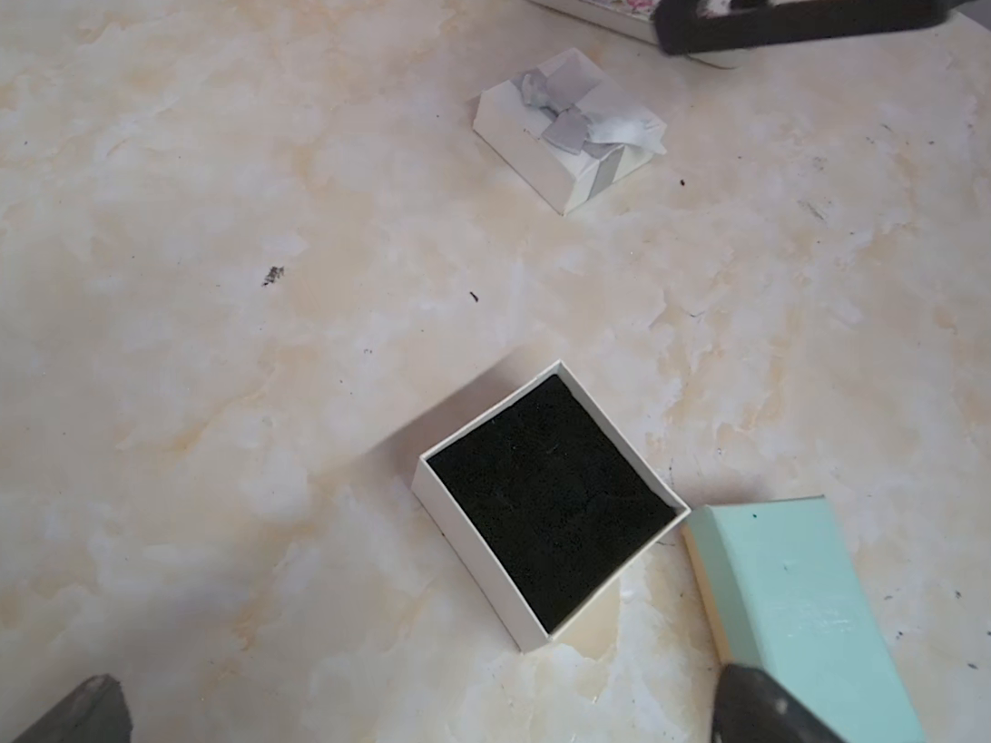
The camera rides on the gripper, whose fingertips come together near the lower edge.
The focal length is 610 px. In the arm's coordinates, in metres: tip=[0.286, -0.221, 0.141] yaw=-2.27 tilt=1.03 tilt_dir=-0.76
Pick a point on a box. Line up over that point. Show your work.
Box: at (538, 489)
Going straight down, the gripper lands at: (378, 742)
Offset right in the picture ≈ 0.056 m
Offset up in the picture ≈ 0.076 m
Picture right, in the arm's axes = (cos(yaw), sin(yaw)) = (cos(-2.27), sin(-2.27)) = (-0.644, -0.765)
Picture up, in the arm's axes = (-sin(yaw), cos(yaw)) = (0.765, -0.644)
Move = offset right · picture right + offset up · picture up = 0.056 · (-0.644, -0.765) + 0.076 · (0.765, -0.644) = (0.022, -0.092) m
Target = tip + move = (0.286, -0.221) + (0.022, -0.092) = (0.308, -0.313) m
Length of the move = √(0.022² + (-0.092)²) = 0.095 m
Already lined up (within 0.02 m)? 0.095 ≥ 0.02, so no
